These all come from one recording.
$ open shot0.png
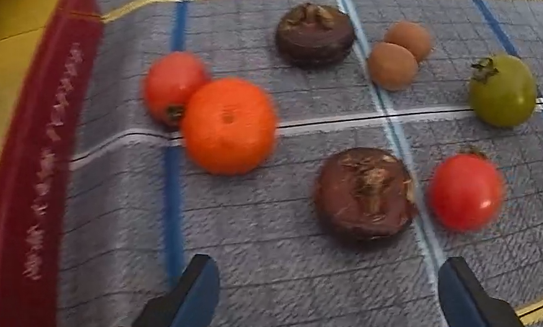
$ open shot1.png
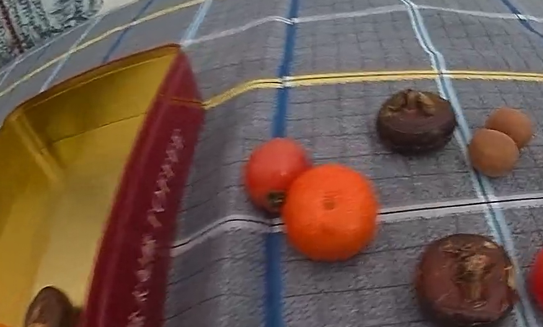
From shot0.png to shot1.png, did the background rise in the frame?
no
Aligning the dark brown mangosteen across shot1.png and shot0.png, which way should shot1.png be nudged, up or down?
up
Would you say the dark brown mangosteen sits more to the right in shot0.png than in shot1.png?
no
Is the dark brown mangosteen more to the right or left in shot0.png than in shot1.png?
left
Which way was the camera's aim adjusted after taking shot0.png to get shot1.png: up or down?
up
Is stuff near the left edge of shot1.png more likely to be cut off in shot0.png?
yes
